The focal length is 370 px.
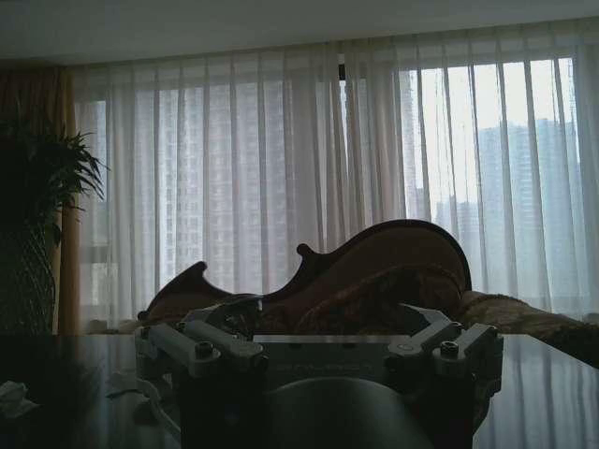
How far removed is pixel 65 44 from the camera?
225.9cm

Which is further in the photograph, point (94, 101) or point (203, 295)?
point (94, 101)

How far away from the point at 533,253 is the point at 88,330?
3.04 m

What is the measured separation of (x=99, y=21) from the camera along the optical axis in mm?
2014

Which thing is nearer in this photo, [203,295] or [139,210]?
[203,295]

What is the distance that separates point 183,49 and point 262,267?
154.4cm

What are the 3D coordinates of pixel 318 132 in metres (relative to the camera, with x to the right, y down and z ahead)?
(0.156, -0.652, 2.507)

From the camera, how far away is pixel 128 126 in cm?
266.5

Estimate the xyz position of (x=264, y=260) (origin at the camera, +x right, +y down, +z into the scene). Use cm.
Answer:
(-21.3, 22.4, 248.7)

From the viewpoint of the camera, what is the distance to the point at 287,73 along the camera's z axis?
2.55 m

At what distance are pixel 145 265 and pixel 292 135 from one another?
1381 millimetres

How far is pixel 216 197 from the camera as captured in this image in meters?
2.55

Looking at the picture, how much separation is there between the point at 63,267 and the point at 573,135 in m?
3.54

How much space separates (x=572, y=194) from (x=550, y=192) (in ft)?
0.42

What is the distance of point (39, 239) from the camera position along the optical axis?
6.401ft

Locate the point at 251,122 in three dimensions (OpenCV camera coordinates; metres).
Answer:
(-0.312, -0.738, 2.555)

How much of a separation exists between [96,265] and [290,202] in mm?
1486

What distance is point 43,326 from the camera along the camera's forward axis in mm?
1944

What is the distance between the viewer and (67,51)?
2.36 meters

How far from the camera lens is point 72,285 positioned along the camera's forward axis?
2553mm
